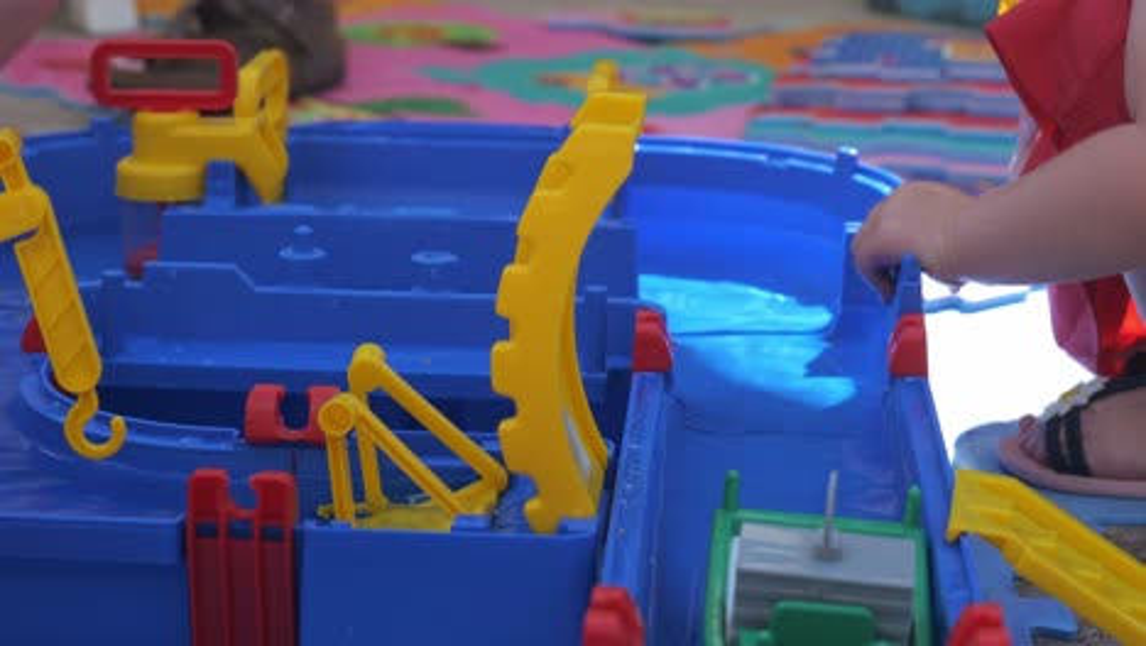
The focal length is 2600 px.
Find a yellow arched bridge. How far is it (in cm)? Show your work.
Location: (520, 358)
Edges: (422, 524), (637, 94)
Apparent size = √((637 − 422)² + (524 − 94)²) = 481 px
True size ≈ 22.0 cm
Depth = focal length × true size / apparent size = 2600 × 22.0 / 481 = 118.9 cm
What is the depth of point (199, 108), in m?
1.775
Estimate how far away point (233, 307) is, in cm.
151.8
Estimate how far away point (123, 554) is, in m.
1.228
